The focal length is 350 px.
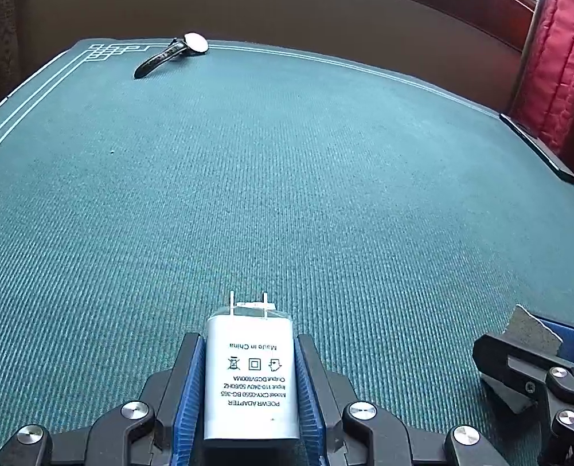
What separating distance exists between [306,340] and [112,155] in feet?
0.540

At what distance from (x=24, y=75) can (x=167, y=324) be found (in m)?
0.715

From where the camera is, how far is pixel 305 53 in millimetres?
434

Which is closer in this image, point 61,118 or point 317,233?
point 317,233

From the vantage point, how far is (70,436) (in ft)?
0.205

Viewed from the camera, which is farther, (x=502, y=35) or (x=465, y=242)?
(x=502, y=35)

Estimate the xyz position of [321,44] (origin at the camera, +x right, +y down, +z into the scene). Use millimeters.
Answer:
(71, -343, 581)

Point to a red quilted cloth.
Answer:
(572, 6)

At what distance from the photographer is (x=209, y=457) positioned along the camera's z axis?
0.097m

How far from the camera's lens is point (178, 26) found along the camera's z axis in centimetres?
52.8

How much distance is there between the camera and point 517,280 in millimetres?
198

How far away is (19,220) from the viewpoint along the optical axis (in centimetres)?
14.5

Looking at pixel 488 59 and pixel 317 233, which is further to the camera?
pixel 488 59

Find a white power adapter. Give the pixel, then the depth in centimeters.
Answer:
(249, 382), 9.9 centimeters

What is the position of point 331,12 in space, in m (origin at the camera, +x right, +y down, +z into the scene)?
(0.091, -0.395, 0.544)

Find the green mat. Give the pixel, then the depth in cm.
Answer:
(188,207), 17.7 cm

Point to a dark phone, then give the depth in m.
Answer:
(538, 149), 0.428 m

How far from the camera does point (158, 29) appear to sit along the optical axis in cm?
52.4

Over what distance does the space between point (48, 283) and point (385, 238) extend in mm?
172

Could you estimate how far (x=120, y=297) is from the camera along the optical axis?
13.1 cm

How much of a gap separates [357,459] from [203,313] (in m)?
0.088

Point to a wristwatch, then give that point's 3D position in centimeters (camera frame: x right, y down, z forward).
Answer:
[176, 52], at (-10.7, -18.7, 31.6)
